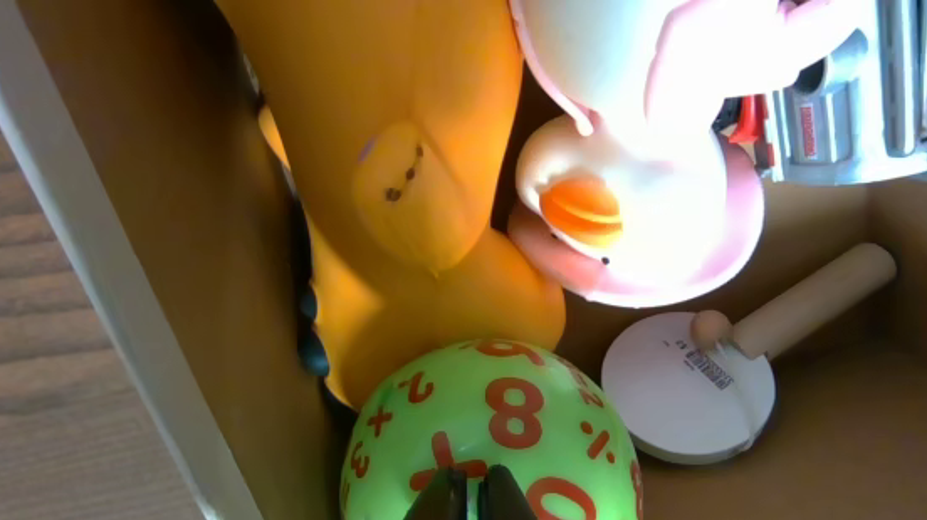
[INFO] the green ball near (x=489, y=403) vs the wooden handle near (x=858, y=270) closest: green ball
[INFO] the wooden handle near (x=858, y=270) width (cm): 1.4
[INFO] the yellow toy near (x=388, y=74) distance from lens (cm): 10.0
